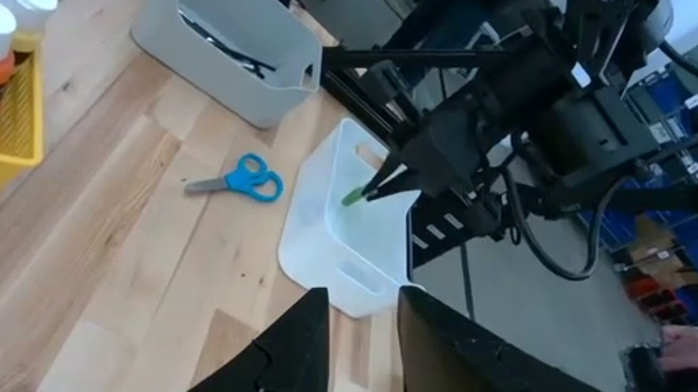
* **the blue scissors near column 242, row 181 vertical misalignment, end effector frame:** 5.0 centimetres down
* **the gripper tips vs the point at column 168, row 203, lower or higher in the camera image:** lower
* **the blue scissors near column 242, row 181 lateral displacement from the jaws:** 10.0 centimetres to the left
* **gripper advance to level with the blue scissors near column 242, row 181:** 34.4 centimetres
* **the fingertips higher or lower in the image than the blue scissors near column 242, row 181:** lower
